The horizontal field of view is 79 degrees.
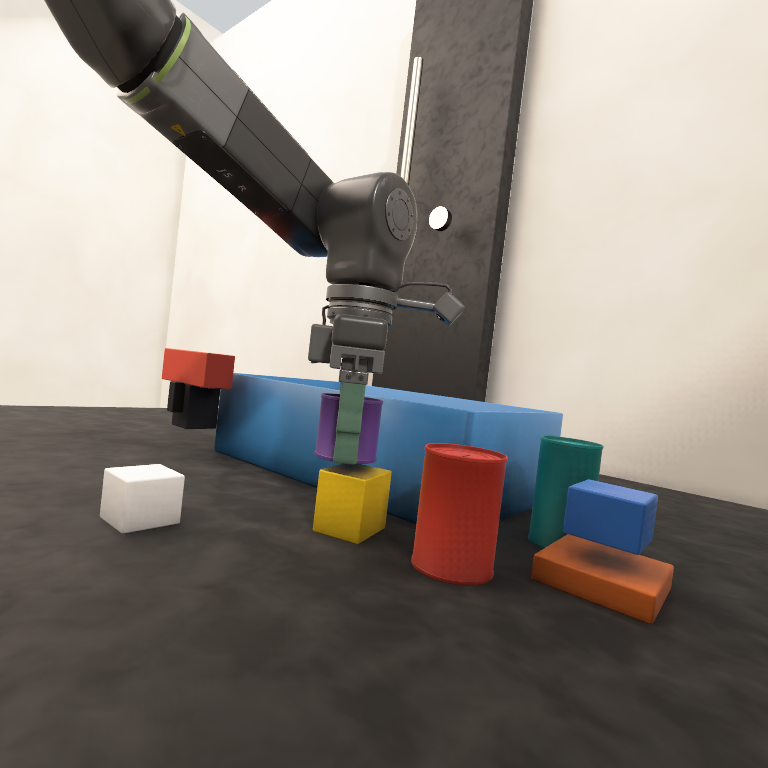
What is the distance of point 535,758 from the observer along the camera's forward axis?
0.199 meters

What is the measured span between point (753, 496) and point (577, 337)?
17.44 inches

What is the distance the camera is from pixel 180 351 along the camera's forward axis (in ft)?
2.284

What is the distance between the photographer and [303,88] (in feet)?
5.695

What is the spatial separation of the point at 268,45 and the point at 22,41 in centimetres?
94.7

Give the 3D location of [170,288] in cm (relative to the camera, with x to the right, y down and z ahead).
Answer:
(-108.5, -48.6, 234.8)

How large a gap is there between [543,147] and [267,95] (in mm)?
1289

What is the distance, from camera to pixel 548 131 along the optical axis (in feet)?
3.696

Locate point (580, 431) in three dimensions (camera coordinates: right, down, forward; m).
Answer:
(0.443, 0.107, 1.040)

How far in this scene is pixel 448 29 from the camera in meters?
1.258

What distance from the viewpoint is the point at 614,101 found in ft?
3.393

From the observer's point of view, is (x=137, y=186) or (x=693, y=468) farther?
(x=137, y=186)

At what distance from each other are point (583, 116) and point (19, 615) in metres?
1.296

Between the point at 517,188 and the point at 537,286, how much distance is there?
0.868ft

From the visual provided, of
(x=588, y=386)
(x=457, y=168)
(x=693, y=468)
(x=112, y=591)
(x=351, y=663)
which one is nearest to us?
(x=351, y=663)

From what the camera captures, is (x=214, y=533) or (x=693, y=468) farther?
(x=693, y=468)

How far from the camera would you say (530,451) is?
0.585 meters

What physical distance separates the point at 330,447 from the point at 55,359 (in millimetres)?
2093

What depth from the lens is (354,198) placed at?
1.367 feet

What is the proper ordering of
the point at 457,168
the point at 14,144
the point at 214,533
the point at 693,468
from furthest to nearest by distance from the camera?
the point at 14,144, the point at 457,168, the point at 693,468, the point at 214,533

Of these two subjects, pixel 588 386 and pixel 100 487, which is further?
pixel 588 386

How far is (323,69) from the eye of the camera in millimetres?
1669

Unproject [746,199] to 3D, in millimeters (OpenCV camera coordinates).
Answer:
(686, -349, 875)
